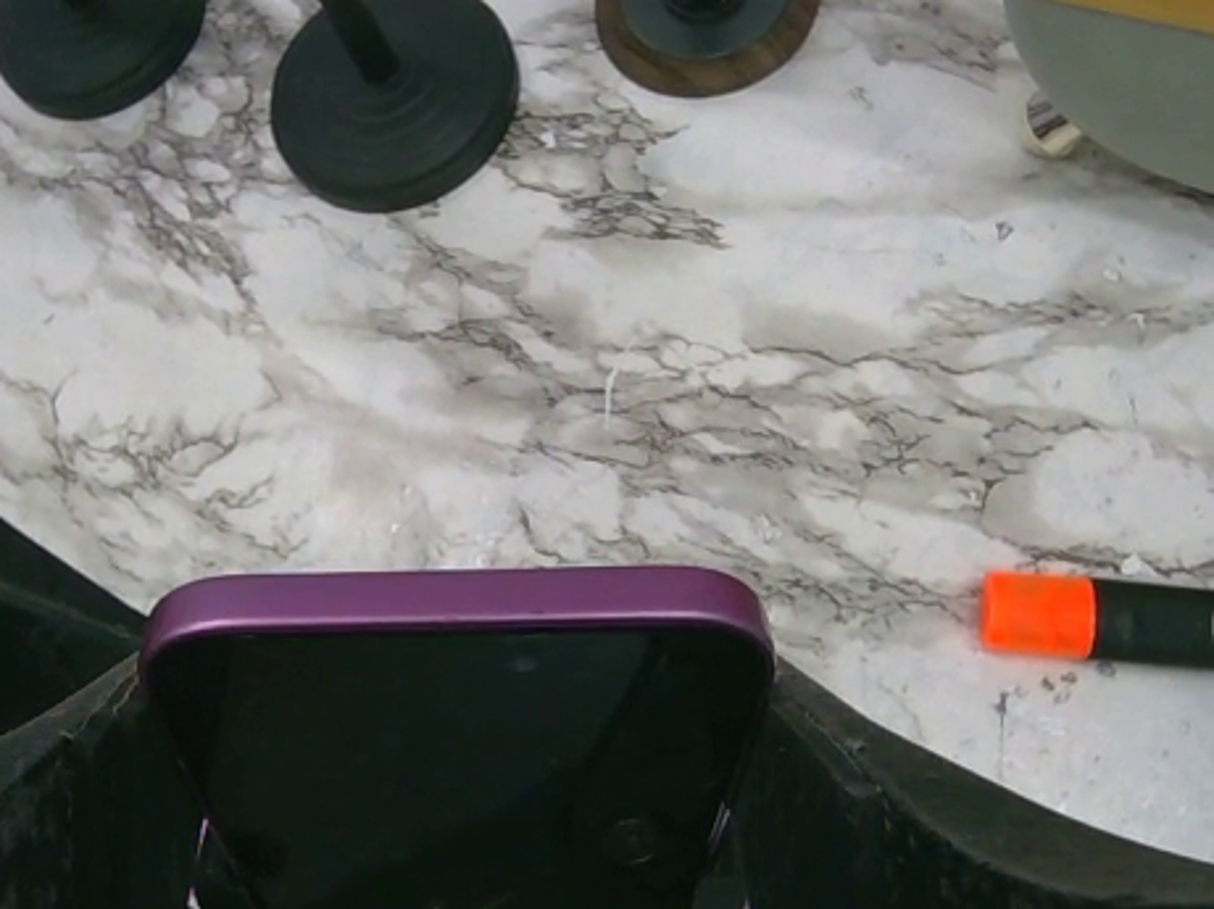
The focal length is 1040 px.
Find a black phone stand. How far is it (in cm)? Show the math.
Location: (401, 77)
Opposite edges: (281, 56), (507, 35)
Size in pixels = sqrt((507 - 281)**2 + (56 - 35)**2) = 227 px
True size ~ 10.3 cm
Distance = focal length * true size / size in pixels = 1040 * 10.3 / 227 = 47.2 cm
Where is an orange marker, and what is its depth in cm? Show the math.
Location: (1081, 617)
Opposite edges: (1158, 662), (1164, 588)
Size in pixels = sqrt((1164 - 1158)**2 + (662 - 588)**2) = 74 px
True size ~ 2.4 cm
Distance = focal length * true size / size in pixels = 1040 * 2.4 / 74 = 33.7 cm
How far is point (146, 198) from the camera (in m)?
0.479
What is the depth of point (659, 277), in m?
0.413
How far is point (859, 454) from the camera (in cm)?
37.9
